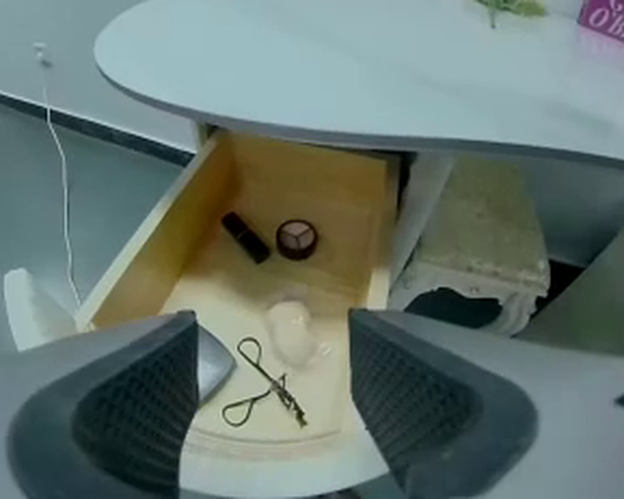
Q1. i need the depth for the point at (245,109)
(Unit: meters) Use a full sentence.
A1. Seen from the camera, the point at (245,109) lies at a depth of 0.175 metres.

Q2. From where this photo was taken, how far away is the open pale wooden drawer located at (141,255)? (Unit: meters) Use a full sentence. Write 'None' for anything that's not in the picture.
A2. The distance from the camera to the open pale wooden drawer located at (141,255) is 0.270 metres.

